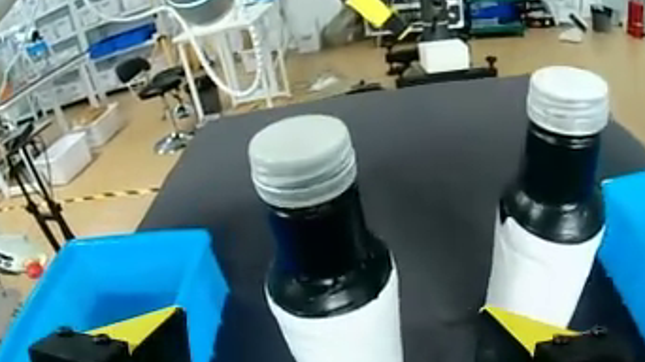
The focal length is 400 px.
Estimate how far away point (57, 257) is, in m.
0.293
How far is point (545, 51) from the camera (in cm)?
307.1
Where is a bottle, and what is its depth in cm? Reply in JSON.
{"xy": [330, 279], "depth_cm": 15.7}
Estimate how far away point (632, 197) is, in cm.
29.0
